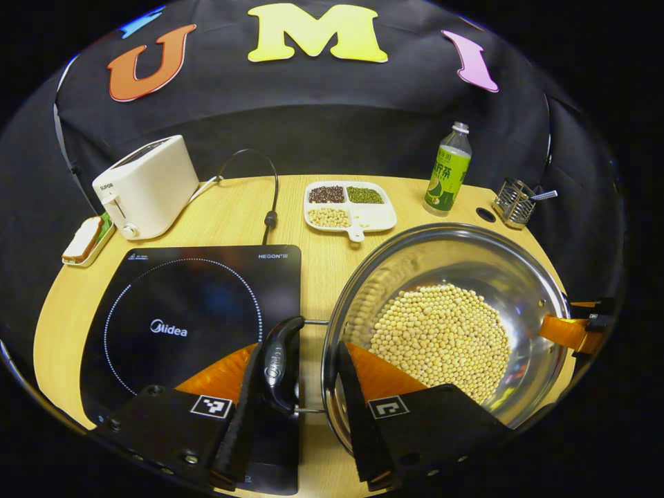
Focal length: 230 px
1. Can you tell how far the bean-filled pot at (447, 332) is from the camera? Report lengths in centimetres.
Approximately 18.0 centimetres
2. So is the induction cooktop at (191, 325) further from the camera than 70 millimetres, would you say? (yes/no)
Yes
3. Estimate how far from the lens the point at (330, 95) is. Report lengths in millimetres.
Approximately 403 millimetres
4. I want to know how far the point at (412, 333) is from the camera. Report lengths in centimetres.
Approximately 18.2 centimetres
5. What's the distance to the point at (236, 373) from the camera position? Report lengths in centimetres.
Approximately 8.9 centimetres
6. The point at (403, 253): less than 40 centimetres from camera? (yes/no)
Yes
